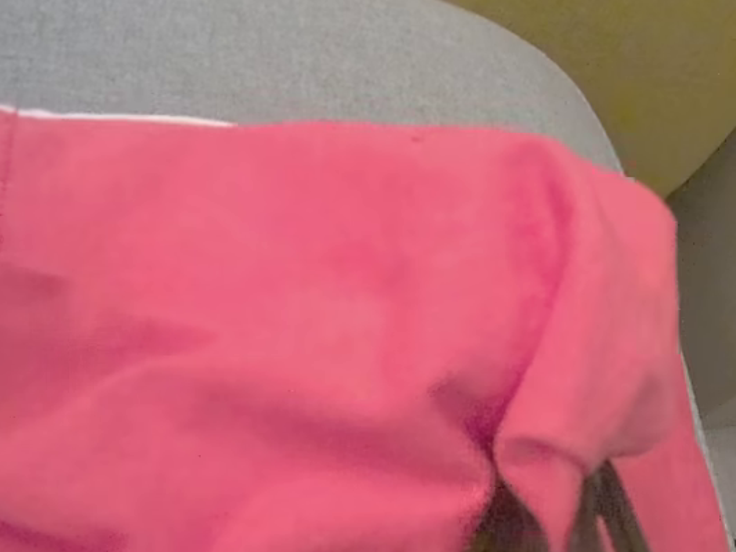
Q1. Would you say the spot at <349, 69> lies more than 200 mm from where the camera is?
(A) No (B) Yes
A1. (B) Yes

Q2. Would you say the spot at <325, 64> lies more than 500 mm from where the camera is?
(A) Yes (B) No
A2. (B) No

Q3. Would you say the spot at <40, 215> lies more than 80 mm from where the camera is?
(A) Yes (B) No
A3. (A) Yes

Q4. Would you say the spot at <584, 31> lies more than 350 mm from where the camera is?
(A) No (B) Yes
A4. (B) Yes

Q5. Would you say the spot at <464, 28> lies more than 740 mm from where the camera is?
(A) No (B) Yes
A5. (A) No

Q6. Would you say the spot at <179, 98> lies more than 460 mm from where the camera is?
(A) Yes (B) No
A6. (B) No

